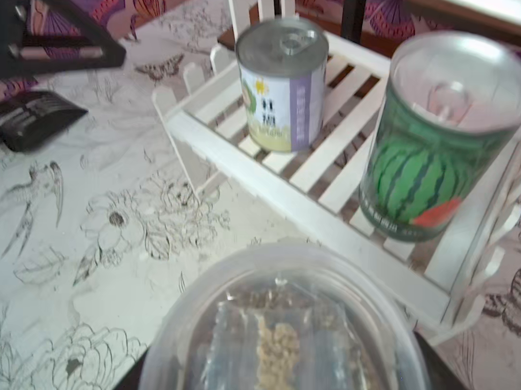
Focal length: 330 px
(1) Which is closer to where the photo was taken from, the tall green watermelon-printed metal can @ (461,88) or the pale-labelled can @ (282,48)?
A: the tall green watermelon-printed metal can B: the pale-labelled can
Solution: A
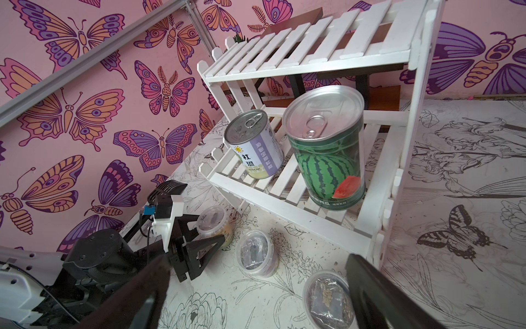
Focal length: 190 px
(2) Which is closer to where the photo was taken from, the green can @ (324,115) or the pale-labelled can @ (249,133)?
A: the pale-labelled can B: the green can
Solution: B
